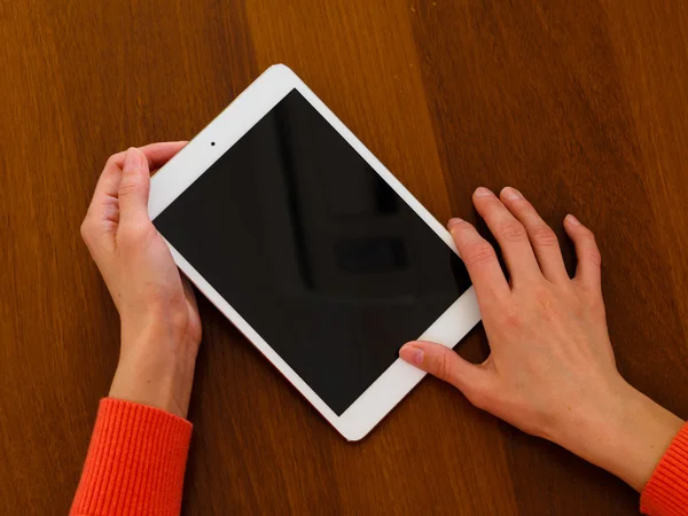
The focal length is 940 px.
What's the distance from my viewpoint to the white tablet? About 56.3 centimetres from the camera.
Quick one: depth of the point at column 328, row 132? Around 56.5 centimetres.
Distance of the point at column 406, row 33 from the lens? It's about 58.2 centimetres away.
